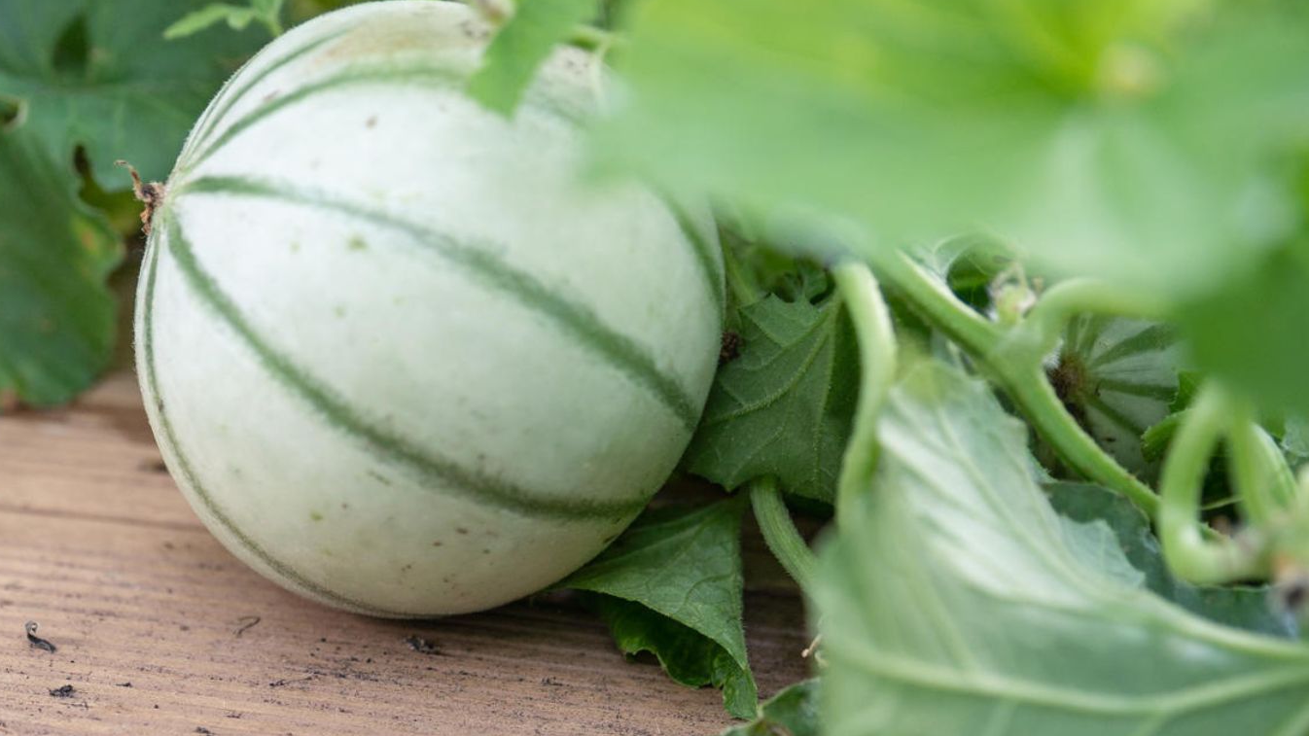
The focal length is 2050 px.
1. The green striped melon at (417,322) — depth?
About 443 mm from the camera.
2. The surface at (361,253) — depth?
About 445 mm from the camera.
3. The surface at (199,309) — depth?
About 464 mm from the camera.
